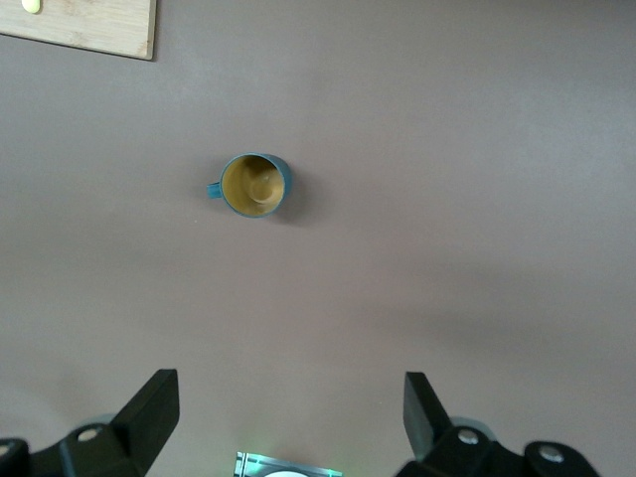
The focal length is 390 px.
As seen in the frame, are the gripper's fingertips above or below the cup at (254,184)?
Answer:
below
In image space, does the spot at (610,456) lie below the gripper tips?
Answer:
yes
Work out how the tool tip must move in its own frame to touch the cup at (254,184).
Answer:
3.2 inches to the left; 3.7 inches up; 16.5 inches forward
